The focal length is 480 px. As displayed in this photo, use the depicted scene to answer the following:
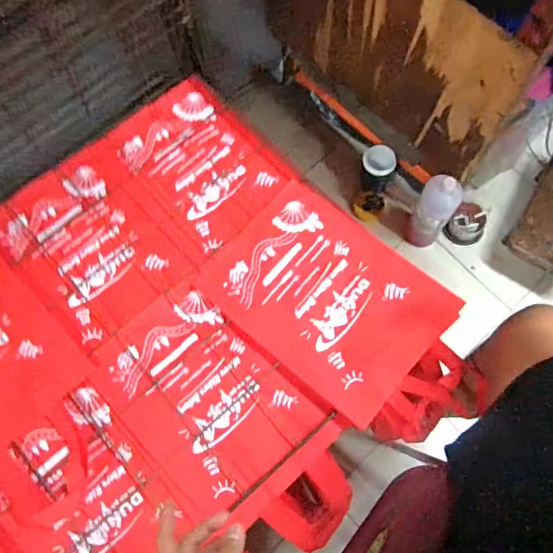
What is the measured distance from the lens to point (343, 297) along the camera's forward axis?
0.751 meters

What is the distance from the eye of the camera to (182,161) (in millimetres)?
904

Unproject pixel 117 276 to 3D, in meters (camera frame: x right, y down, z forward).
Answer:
(-0.268, 0.003, 0.835)

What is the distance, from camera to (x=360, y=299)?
74.6 cm

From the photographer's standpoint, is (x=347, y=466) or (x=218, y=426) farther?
(x=347, y=466)

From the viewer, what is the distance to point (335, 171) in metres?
1.308

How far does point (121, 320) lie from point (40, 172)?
0.318 metres

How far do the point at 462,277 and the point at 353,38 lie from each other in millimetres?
596

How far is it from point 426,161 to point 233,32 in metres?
0.581

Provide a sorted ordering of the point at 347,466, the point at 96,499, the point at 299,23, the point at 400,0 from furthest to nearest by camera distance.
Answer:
the point at 299,23 → the point at 347,466 → the point at 400,0 → the point at 96,499

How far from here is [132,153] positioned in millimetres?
915

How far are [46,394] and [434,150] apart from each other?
0.889 meters

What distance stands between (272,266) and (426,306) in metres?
0.251

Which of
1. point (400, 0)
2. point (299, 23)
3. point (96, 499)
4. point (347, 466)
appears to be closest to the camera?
point (96, 499)

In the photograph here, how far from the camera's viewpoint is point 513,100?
2.728 feet

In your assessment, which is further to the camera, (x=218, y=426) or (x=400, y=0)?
(x=400, y=0)

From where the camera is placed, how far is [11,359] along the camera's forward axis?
0.773m

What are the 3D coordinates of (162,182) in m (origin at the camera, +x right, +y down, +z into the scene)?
(-0.202, -0.166, 0.890)

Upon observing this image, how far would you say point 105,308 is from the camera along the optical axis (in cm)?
81.4

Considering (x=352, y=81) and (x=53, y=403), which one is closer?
(x=53, y=403)

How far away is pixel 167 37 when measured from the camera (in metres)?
0.898

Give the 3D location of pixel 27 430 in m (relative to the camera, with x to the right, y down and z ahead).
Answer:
(-0.376, 0.236, 0.739)

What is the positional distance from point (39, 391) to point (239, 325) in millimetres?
321
